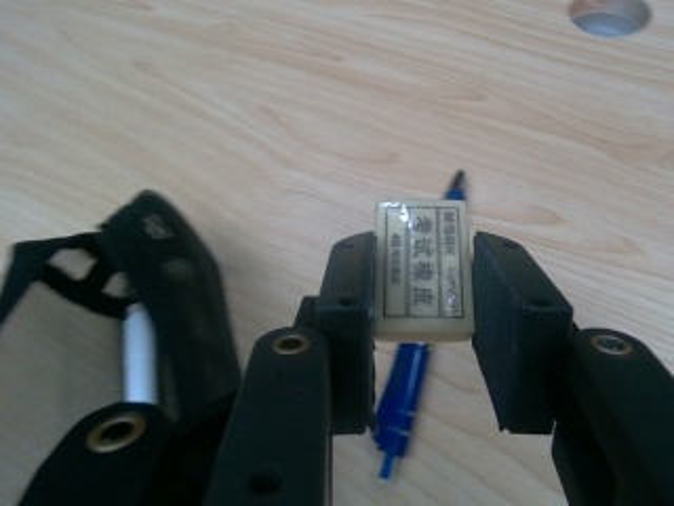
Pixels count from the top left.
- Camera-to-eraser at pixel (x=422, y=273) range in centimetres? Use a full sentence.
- The camera sees the eraser at pixel (x=422, y=273) at a depth of 9.5 cm.
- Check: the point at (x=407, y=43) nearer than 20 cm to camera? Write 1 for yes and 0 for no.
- 0
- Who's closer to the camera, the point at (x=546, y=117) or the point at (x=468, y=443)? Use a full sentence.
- Of the point at (x=546, y=117) and the point at (x=468, y=443), nearest the camera position is the point at (x=468, y=443).
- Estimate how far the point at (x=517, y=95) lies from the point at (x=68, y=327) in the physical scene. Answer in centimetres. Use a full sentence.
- Measured in 3D, the distance from the point at (x=68, y=327) to the point at (x=517, y=95) is 27.1 cm.
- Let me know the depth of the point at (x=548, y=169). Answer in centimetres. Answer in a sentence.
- The distance between the camera and the point at (x=548, y=169) comes out to 22.9 cm.
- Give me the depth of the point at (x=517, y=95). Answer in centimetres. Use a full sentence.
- Measured from the camera, the point at (x=517, y=95) is 25.8 cm away.
